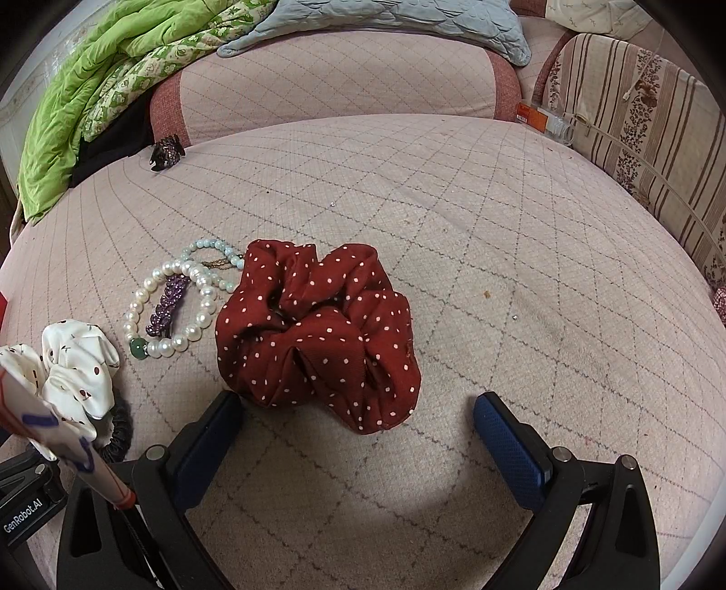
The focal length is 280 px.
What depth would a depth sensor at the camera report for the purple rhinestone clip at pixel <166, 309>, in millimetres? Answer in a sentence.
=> The distance from the camera to the purple rhinestone clip at pixel <166, 309> is 131 mm.
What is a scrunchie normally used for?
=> Tying back hair
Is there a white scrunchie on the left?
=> Yes, there is.
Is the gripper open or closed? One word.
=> Open
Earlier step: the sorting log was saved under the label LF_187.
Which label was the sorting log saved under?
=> The sorting log was saved under the label LF_187.
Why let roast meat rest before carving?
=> To keep it juicy
